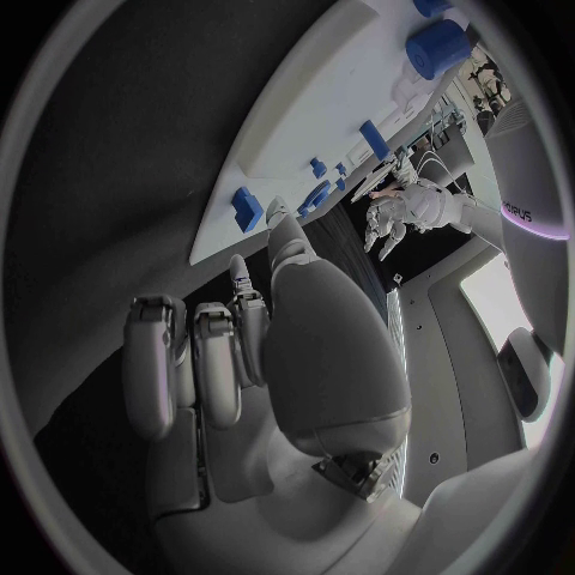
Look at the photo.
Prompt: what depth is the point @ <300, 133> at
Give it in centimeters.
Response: 8.7

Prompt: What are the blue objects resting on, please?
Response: They are resting on a smooth, pale, white or light grey surface.

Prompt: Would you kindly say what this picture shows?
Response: It shows a fisheye view of a robot's grey hand beside a pale surface with blue parts on it, with a second robotic hand nearby.

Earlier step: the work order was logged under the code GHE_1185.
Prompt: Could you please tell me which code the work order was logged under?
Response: The work order was logged under the code GHE_1185.

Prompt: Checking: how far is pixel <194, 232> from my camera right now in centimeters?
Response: 13.4

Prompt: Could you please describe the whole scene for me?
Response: A wide, round fisheye view shows a grey robotic hand in the foreground, with its fingers near a pale work surface holding several blue objects. Another robotic hand, in a lighter colour, reaches in from the right beside a rounded robot body with a glowing strip. The surroundings are mostly dark, with some bright panels on the right.

